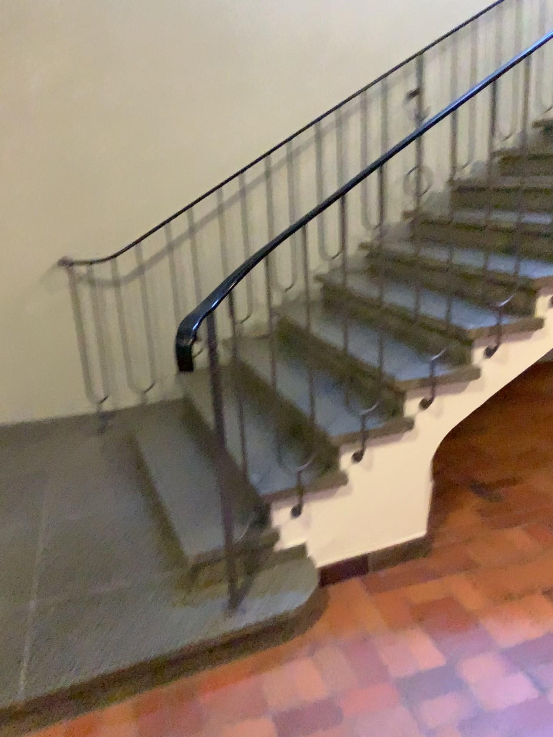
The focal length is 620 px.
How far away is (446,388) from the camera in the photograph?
8.05ft

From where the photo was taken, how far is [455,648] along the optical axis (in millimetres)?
2104

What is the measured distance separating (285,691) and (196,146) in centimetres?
289

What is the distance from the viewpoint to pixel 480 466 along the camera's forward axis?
337 centimetres

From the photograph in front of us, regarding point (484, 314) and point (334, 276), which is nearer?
point (484, 314)

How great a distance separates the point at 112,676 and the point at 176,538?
1.87 ft

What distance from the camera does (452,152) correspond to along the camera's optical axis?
409cm

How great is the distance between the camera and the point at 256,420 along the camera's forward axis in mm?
2855

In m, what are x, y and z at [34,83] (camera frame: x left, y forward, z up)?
(1.29, 3.30, 1.49)

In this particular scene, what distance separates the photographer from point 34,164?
340 cm

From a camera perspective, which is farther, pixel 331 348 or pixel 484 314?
pixel 331 348

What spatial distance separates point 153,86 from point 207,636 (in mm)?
2882

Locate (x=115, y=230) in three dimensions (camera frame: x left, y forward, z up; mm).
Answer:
(942, 3619, 766)

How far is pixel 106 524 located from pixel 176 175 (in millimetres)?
2045

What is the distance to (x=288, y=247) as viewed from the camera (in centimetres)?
393

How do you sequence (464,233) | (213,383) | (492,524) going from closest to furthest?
1. (213,383)
2. (492,524)
3. (464,233)

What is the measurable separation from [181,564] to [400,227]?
2588 mm

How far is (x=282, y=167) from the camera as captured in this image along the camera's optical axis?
149 inches

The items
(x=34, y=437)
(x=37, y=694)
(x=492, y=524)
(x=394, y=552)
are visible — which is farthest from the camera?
(x=34, y=437)

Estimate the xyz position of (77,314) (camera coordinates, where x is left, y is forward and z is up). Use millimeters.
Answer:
(1180, 3674, 279)

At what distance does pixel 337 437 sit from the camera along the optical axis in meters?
2.31

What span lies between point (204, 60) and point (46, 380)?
82.4 inches
